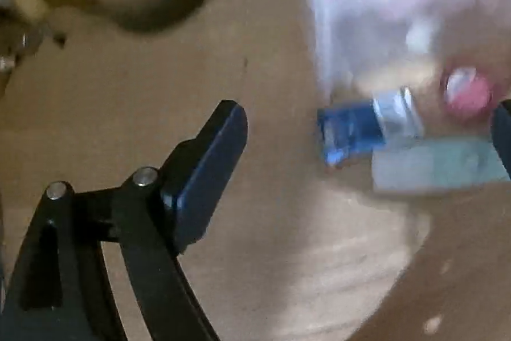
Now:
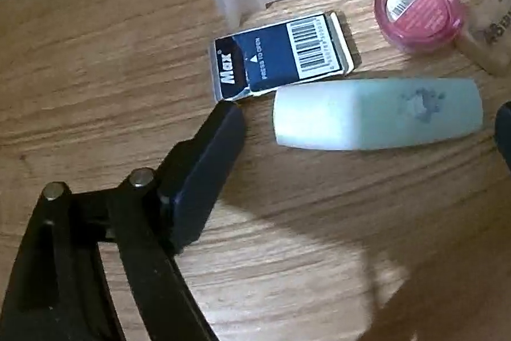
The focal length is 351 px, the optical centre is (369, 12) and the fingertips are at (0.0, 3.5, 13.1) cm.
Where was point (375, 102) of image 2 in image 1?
[444, 158]
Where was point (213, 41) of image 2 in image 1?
[313, 115]
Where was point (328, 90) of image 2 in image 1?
[410, 151]
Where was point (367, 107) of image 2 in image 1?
[438, 162]
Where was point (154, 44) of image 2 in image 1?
[253, 115]
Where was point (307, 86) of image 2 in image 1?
[394, 149]
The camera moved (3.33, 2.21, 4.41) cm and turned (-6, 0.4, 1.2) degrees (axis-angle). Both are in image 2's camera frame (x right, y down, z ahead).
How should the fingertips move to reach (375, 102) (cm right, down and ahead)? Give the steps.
In image 1: (444, 158)
Lens distortion: too large to triangulate
Depth ≈ 11.2 cm
Right of the camera = (x − centre x) × depth ÷ focal length = (375 − 369) × 11.2 ÷ 351 = 0.2 cm
Down from the camera = (y − centre y) × depth ÷ focal length = (102 − 12) × 11.2 ÷ 351 = 2.9 cm
From the fingertips = (right, down, depth) − fingertips = (0.2, 2.9, 11.2) − (0.0, 3.5, 13.1) = (0.2, -0.6, -1.9) cm
Between the fingers? yes
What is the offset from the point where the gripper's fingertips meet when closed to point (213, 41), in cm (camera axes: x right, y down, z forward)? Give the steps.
In image 1: (313, 115)
Lens distortion: too large to triangulate
Depth ≈ 12.8 cm
Right of the camera ≈ -6.2 cm
Down from the camera ≈ 1.2 cm
From the fingertips = (right, down, depth) − fingertips = (-6.2, 1.2, 12.8) − (0.0, 3.5, 13.1) = (-6.2, -2.3, -0.3) cm
Between the fingers? no
